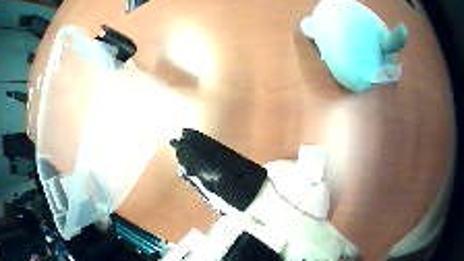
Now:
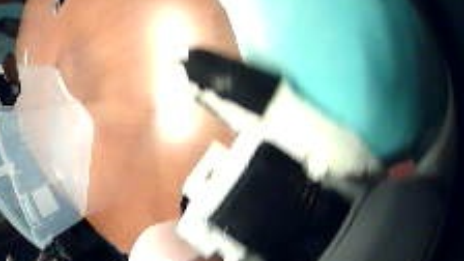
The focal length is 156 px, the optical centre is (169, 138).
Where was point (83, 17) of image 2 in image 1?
[180, 19]
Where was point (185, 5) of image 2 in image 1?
[277, 31]
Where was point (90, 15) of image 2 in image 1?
[189, 19]
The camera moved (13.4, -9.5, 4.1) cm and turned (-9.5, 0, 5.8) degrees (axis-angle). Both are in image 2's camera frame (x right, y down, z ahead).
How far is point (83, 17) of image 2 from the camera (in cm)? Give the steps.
Match in image 1: (180, 19)
Lens distortion: too large to triangulate
Depth ≈ 19.1 cm
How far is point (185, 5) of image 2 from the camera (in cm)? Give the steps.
Match in image 1: (277, 31)
Lens distortion: too large to triangulate
Depth ≈ 10.6 cm
